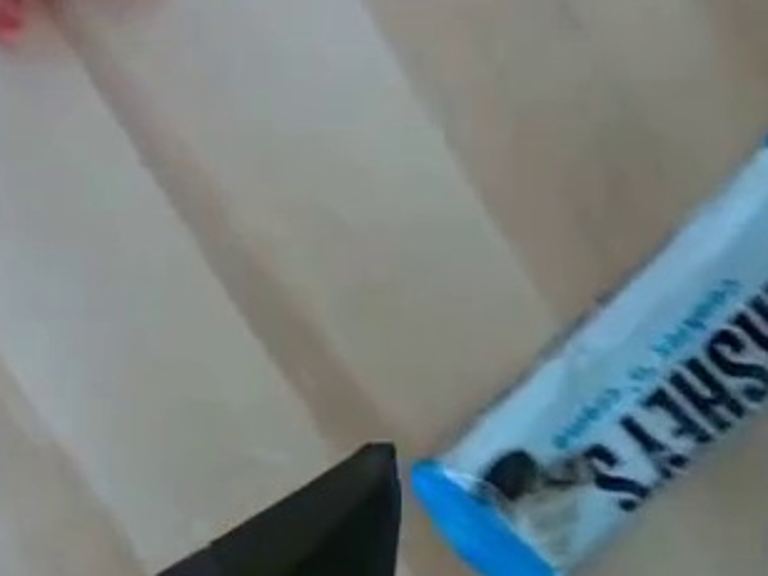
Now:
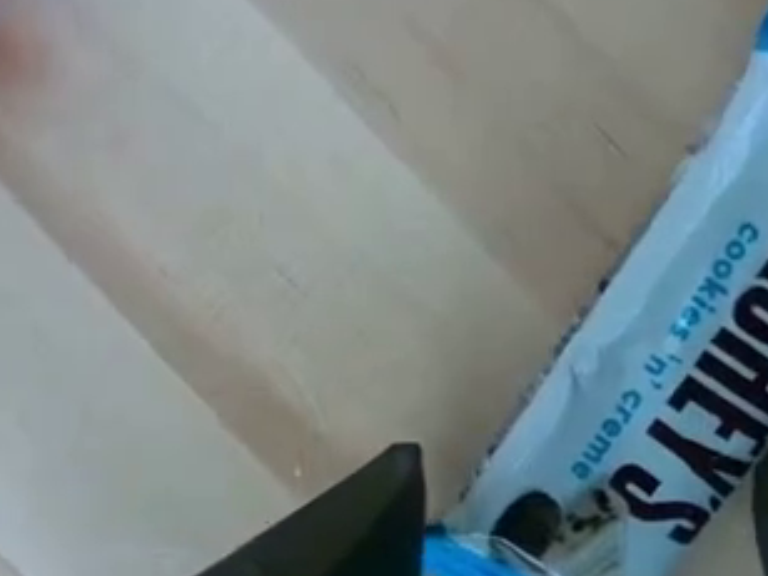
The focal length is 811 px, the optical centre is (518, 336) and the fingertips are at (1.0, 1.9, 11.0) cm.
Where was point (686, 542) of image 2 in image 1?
[629, 510]
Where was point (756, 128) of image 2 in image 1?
[754, 212]
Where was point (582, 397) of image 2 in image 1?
[573, 385]
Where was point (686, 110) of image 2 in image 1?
[699, 166]
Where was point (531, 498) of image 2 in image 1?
[516, 456]
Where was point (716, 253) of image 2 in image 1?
[701, 297]
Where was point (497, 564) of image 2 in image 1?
[477, 502]
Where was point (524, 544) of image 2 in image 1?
[505, 491]
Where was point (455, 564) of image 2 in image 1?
[440, 495]
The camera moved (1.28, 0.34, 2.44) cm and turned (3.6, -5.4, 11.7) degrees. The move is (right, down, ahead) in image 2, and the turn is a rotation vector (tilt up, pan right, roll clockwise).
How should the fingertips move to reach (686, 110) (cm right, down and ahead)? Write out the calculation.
In image 1: (699, 166)
Lens distortion: small
Corrected for the turn = (699, 166) rotated by (-3.6, 5.4, -11.7) degrees = (744, 174)
Shift in y = 174 - 110 = 64 px
Pixels from centre = 174 - 336 = -162 px
Depth = (focal length · move down - pixels from centre · move ahead) / shift = (811 · 0.34 - (-162) · 2.44) / 64 = (275.74 - (-395.28)) / 64 = 671.02 / 64 = 10.5 cm
Right of the camera = (x - centre x) · depth / focal length = (686 - 518) · 10.5 / 811 = 2.2 cm
Down from the camera = (y - centre y) · depth / focal length = (110 - 336) · 10.5 / 811 = -2.9 cm
Offset = (right, down, depth) - fingertips = (2.2, -2.9, 10.5) - (1.0, 1.9, 11.0) = (1.2, -4.8, -0.5) cm
Would the fingertips close on that exact spot? no
